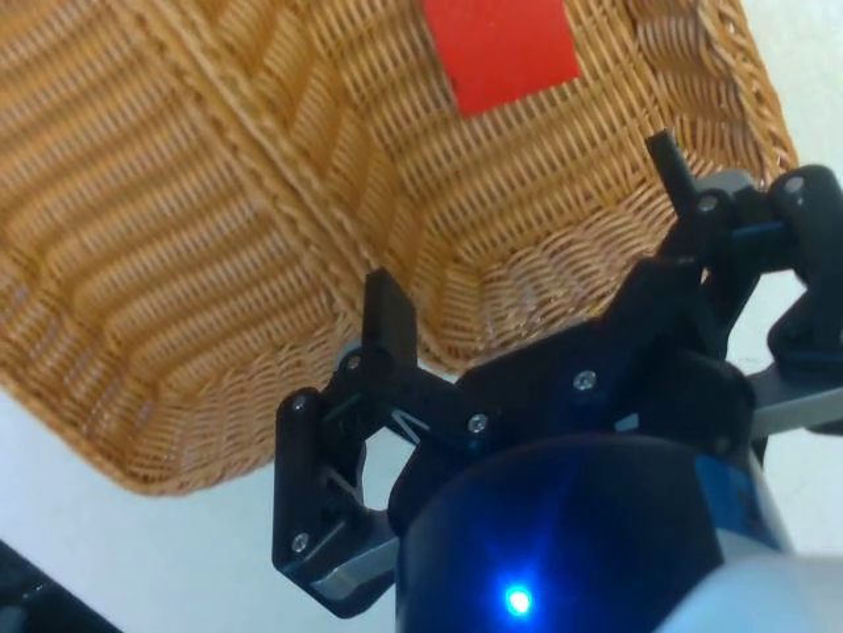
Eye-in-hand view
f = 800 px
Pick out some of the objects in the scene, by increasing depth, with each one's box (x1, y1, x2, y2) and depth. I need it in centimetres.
red square paper: [425, 0, 578, 115]; 33.0 cm
brown wicker basket: [0, 0, 796, 493]; 42.0 cm

